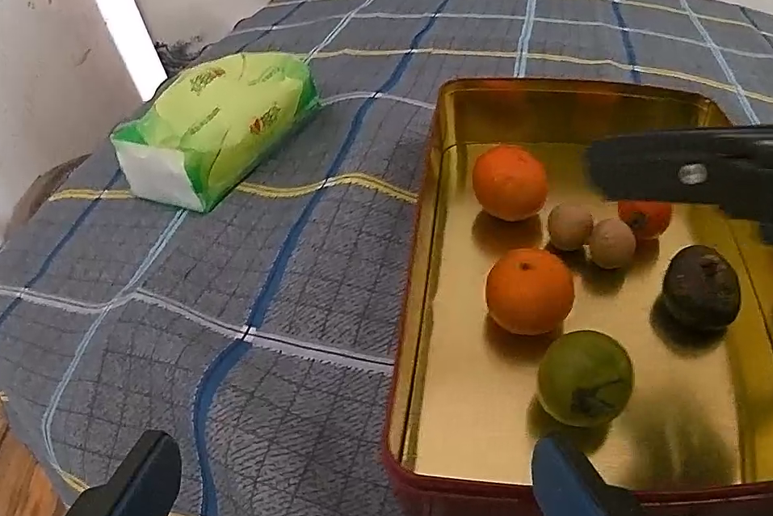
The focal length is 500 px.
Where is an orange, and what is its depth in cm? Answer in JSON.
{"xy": [527, 286], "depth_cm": 19.3}
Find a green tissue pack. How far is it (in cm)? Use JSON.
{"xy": [213, 122], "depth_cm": 29.8}
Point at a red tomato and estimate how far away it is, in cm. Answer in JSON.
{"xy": [649, 217], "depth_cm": 21.5}
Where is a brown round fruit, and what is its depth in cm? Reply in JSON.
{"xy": [612, 246], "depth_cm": 21.2}
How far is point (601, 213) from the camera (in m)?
0.250
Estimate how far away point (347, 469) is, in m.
0.185
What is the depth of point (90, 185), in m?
0.383
